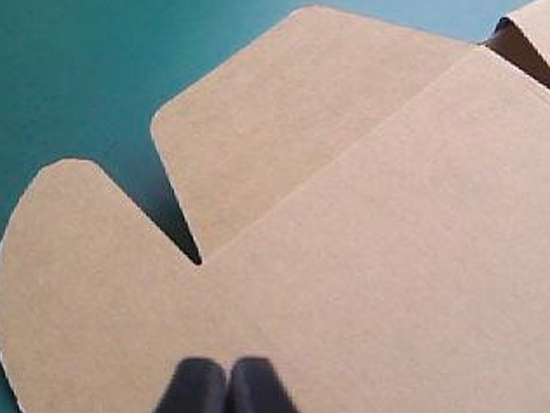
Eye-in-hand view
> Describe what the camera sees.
A piece of brown cardboard with flaps, like part of an unfolded box, fills most of the view. It is over a plain teal surface, and the dark, blurry tips of the gripper show at the bottom edge.
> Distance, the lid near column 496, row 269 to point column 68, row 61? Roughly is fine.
about 30 cm
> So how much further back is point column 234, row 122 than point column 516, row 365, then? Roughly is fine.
about 9 cm
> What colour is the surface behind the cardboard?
It is a dark teal or blue-green.
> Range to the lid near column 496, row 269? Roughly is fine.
about 38 cm
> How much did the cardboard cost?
Can't tell from the photo.
